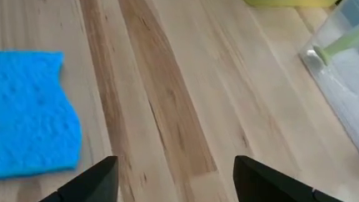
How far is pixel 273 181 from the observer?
8.1 cm

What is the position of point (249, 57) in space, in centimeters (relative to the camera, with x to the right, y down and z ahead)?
(8.3, -5.2, 33.7)

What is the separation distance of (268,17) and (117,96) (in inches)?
10.12

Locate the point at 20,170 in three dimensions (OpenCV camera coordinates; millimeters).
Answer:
(-110, 48, 175)

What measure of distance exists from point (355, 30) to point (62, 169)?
1.065 feet

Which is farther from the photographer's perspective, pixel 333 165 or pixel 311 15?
pixel 311 15

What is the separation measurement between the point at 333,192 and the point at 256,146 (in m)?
0.087

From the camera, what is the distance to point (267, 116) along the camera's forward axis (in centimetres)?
29.6

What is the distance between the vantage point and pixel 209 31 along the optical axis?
339mm

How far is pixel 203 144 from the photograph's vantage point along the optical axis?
0.826 ft

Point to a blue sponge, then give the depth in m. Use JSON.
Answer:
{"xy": [30, 112], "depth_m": 0.197}

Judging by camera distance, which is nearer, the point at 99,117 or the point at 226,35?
the point at 99,117

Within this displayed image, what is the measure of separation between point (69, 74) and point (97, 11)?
0.301 ft

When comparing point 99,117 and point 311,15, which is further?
point 311,15

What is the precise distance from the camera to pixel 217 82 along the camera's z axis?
0.978 feet

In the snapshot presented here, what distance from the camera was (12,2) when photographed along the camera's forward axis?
0.875ft

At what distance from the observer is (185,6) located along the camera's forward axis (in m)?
0.350

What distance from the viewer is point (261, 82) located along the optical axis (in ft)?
1.054
